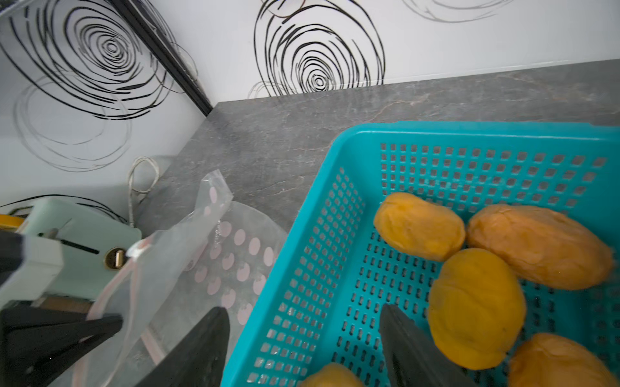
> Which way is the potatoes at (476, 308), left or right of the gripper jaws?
right
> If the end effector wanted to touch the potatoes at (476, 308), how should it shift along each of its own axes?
12.6cm to the right, 5.5cm down and 4.6cm forward
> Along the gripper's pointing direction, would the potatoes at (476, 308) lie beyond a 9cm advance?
no
